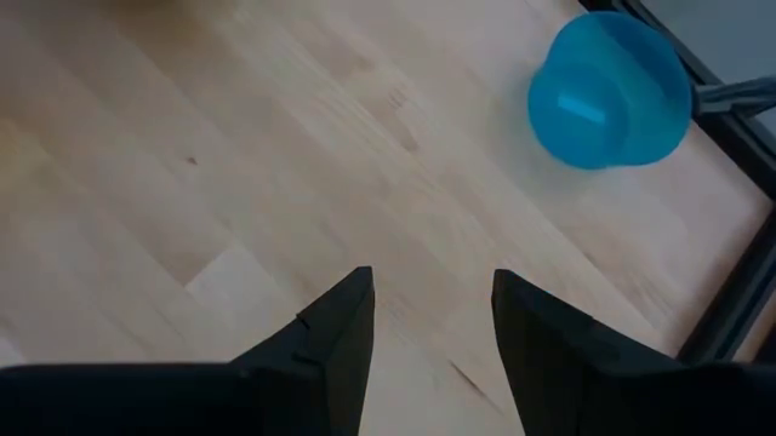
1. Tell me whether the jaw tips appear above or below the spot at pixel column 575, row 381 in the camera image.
Above.
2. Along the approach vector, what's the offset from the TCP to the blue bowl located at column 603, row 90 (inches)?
Approximately 9.8 inches.
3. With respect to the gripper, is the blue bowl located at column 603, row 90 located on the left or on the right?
Right.
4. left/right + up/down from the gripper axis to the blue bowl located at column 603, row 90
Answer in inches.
Right by 6.6 inches / up by 1.7 inches.
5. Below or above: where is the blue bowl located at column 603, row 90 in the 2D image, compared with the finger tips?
Above.
